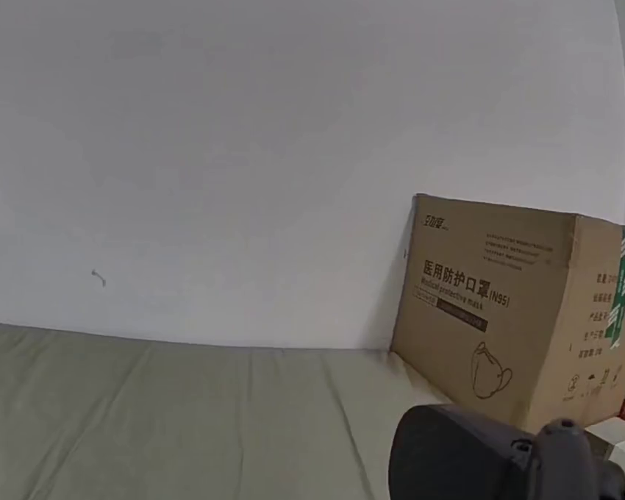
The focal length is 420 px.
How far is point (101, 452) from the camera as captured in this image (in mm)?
574

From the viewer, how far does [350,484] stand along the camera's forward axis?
654 mm

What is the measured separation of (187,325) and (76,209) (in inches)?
17.77

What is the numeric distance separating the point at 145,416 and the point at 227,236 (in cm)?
55.9

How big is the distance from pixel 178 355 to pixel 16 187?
63.7 cm

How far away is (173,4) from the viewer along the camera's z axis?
96.9 cm

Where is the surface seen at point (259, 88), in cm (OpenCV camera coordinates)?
(-12.9, -44.3, 109.8)

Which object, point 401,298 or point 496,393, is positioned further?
point 401,298

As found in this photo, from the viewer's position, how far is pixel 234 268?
3.803ft

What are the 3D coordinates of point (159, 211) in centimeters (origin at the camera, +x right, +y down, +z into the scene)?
(-40.4, -10.2, 105.4)

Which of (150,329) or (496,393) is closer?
(496,393)

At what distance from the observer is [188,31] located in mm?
998

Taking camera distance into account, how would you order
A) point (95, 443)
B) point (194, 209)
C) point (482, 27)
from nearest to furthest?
1. point (95, 443)
2. point (194, 209)
3. point (482, 27)

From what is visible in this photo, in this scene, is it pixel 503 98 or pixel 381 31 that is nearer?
pixel 381 31

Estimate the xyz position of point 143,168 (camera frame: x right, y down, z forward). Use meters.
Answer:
(-0.439, -0.215, 1.019)

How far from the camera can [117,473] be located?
53.7 cm

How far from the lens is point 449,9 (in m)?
1.287

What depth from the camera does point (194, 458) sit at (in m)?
0.636

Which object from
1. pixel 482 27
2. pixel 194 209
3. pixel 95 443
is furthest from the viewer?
pixel 482 27

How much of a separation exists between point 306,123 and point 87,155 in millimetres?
618

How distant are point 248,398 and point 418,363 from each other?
579mm

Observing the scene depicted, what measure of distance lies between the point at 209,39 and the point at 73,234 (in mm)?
661

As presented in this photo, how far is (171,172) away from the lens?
1.049 meters
